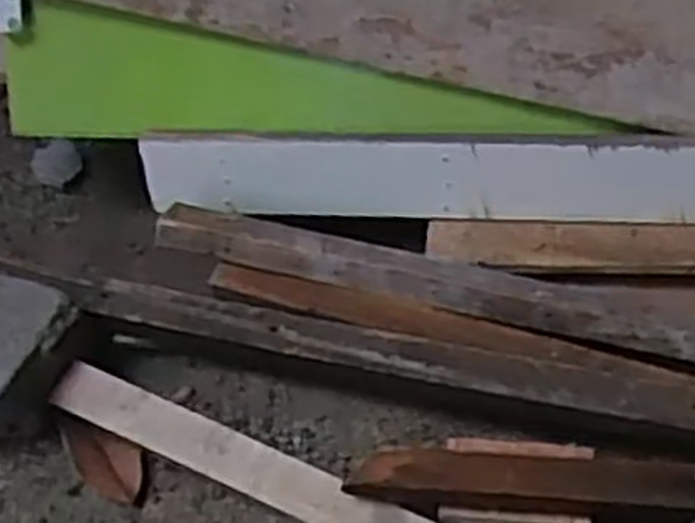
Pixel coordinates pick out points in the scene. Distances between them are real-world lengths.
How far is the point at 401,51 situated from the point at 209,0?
149mm

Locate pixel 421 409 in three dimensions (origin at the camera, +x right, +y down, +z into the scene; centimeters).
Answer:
(5.3, 10.5, 74.9)

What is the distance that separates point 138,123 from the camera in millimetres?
848

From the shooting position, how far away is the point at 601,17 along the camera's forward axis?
2.540 feet

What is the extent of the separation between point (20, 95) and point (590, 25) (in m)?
0.443

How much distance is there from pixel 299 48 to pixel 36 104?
0.214m

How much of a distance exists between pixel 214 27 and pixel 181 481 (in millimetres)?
338

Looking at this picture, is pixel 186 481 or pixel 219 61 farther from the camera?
pixel 219 61

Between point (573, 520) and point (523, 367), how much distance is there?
0.106 metres

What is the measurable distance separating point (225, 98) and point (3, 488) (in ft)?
1.064

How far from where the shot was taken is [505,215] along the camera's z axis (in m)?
0.809

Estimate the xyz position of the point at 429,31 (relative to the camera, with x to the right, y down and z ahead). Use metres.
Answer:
(0.062, -0.172, 0.797)

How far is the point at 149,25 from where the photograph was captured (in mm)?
823

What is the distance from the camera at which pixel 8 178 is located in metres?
0.971

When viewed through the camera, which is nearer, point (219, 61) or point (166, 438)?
point (166, 438)

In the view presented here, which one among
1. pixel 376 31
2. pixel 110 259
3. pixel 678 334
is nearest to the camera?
pixel 678 334

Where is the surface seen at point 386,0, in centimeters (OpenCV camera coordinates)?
(2.9, -19.4, 79.6)

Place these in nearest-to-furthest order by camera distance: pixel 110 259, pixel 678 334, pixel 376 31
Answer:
pixel 678 334 < pixel 376 31 < pixel 110 259

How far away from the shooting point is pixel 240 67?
82.1 centimetres

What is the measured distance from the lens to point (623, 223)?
79.4cm

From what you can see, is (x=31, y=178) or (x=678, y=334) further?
(x=31, y=178)

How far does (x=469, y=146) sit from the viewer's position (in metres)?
0.788

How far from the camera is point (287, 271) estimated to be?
2.566 ft
